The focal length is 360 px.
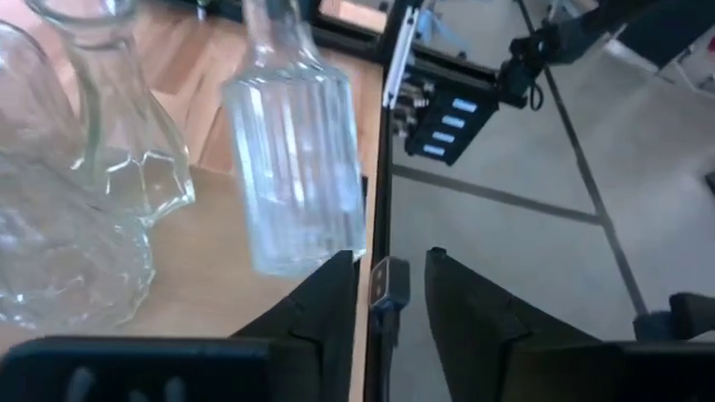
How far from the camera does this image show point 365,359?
369mm

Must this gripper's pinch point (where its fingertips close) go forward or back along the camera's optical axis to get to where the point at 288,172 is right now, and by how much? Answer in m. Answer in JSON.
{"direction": "forward", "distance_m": 0.043}

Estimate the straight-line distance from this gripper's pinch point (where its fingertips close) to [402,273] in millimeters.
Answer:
267

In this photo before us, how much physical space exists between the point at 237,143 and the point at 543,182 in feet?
7.066

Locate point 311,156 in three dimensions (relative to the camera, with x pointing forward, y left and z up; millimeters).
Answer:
(154, 21, 20)

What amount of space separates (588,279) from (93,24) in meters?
2.011

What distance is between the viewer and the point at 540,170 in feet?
6.798

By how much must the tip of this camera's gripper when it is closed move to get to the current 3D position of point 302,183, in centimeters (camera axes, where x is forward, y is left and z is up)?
(4.6, 3.5, 2.8)

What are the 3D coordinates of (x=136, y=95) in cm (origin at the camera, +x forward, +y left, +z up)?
(17.5, 10.9, 5.3)

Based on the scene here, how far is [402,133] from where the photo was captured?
785 mm

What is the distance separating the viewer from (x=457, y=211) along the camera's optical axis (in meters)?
1.691

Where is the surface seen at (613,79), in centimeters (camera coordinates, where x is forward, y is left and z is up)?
(313.0, -222.2, 108.9)

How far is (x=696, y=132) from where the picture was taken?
2.989 meters

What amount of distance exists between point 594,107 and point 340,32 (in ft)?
9.214

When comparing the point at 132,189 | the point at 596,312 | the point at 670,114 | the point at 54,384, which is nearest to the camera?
the point at 54,384

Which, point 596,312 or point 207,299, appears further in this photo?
point 596,312

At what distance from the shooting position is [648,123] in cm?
284.8

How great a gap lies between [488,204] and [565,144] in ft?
3.147

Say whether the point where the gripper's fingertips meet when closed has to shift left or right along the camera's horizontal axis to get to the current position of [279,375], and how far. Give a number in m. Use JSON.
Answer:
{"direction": "left", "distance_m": 0.018}

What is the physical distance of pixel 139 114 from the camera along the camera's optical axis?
7.22 inches

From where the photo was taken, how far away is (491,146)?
205.4cm

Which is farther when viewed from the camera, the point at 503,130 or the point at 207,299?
the point at 503,130

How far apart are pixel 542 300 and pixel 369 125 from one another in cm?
136.8

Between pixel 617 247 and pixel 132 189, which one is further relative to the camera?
pixel 617 247

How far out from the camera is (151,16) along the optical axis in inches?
21.52

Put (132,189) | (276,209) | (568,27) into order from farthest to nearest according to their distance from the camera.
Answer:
(568,27), (132,189), (276,209)

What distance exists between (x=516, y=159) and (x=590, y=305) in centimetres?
85.2
